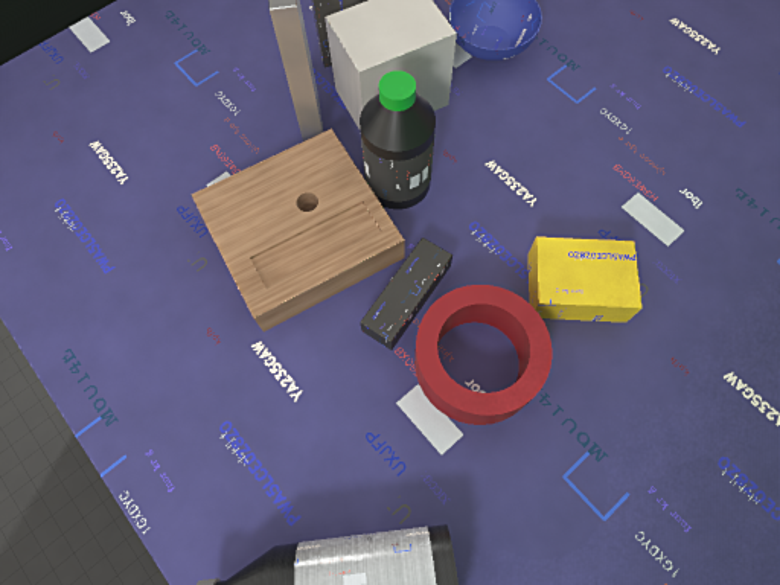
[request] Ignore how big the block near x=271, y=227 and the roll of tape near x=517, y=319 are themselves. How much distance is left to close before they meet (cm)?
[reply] 7cm
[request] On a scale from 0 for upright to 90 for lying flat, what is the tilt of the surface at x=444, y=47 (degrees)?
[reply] 1°
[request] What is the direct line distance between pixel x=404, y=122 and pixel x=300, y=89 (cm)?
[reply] 12cm
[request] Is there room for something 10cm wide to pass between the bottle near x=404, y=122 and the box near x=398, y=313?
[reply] no
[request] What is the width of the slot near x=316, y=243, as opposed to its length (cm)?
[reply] 4cm
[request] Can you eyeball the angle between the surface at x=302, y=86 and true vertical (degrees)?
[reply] 0°
